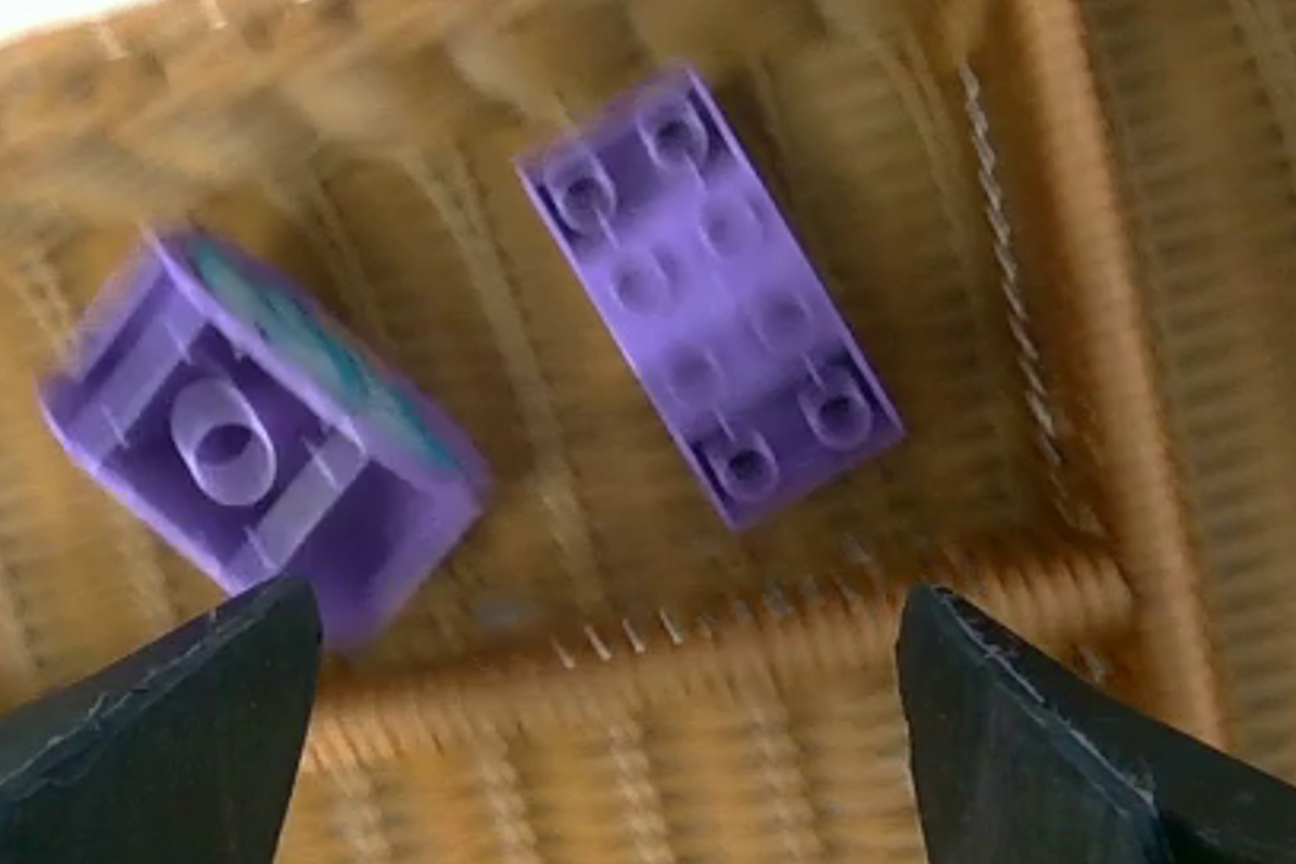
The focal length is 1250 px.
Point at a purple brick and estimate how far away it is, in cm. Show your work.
Position in the image: (697, 274)
Edge pixels: (604, 116), (818, 483)
Apparent span = sqrt((818 - 604)^2 + (483 - 116)^2) = 425 px
True span ≈ 6.5 cm
Distance from the camera = focal length * true span / apparent span = 1250 * 6.5 / 425 = 19.1 cm
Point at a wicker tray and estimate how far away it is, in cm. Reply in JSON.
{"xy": [1176, 55], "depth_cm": 19.9}
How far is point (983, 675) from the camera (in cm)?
11.3
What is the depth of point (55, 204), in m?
0.20
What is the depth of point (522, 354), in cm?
21.5
